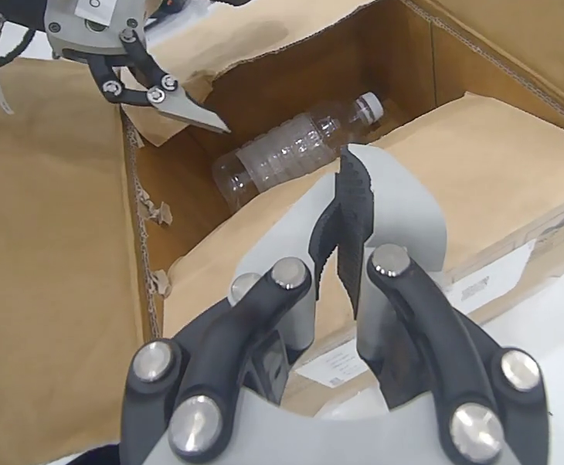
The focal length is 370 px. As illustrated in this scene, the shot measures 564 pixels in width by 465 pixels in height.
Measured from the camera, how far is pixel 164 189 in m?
0.288

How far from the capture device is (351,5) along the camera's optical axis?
0.246 m

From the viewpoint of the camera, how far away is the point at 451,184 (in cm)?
17.9

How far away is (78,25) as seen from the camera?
0.669 ft

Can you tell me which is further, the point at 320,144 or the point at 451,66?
the point at 320,144

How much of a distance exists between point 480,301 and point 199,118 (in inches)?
8.26

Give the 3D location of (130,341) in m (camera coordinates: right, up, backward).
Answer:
(-0.069, -0.049, -0.189)

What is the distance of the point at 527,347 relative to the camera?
257mm

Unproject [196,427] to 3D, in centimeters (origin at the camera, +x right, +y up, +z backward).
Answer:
(-1.3, -3.0, -6.3)

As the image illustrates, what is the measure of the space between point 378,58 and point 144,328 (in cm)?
29.0

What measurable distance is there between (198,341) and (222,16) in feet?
1.002

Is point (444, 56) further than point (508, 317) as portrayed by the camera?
No

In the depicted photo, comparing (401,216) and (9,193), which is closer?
(401,216)

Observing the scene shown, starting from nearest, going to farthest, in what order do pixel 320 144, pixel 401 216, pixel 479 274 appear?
pixel 401 216, pixel 479 274, pixel 320 144

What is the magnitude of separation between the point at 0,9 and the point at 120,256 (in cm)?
14.6

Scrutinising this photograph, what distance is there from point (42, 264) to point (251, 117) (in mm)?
207

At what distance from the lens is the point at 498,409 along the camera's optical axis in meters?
0.064

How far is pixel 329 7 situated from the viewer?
25.5 centimetres

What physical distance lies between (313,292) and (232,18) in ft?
0.943

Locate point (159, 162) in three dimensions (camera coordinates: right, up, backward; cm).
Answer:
(-9.7, 5.4, -30.3)

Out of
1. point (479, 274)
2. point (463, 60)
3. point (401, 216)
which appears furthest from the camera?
point (463, 60)

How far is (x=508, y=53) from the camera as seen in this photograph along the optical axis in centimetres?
18.4

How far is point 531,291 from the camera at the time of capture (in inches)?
9.90
